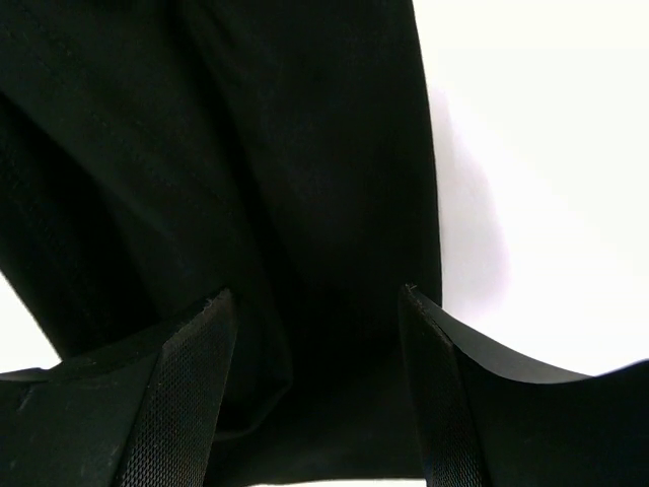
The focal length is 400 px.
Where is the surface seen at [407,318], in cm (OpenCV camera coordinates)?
(2.3, 2.4, 12.6)

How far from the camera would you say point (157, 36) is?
133 millimetres

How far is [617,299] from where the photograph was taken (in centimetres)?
18.6

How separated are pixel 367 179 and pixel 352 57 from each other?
1.72 inches

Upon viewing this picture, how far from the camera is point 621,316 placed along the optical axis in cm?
18.9

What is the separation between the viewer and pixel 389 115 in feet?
0.49

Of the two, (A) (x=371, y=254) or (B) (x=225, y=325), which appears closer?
(B) (x=225, y=325)

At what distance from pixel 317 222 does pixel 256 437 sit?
0.11 metres

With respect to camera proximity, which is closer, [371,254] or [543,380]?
[543,380]

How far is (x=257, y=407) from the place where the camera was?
18.2 cm

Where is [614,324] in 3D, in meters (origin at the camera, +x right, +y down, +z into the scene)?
(0.137, 0.041, 0.192)

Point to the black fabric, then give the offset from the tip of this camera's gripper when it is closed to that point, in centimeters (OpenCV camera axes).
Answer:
(304,152), offset (-0.5, -5.2, -0.1)

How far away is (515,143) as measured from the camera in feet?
0.52

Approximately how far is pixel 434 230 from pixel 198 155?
0.10m

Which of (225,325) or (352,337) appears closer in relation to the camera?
(225,325)

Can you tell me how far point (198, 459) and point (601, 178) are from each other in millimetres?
179

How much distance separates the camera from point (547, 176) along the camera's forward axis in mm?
164

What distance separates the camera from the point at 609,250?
0.577 ft
